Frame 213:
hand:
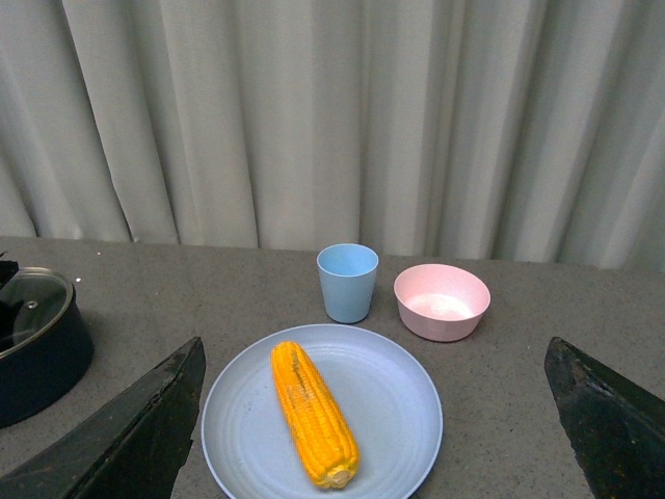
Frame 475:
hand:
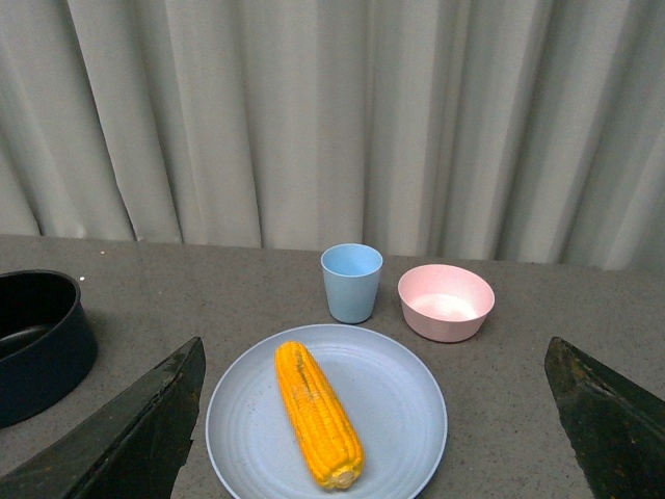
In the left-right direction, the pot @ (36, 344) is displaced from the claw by 29 centimetres to the left.
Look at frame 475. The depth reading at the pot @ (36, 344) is 39 centimetres.
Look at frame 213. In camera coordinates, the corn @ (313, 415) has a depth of 36 centimetres.
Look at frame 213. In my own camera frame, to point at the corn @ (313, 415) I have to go down.
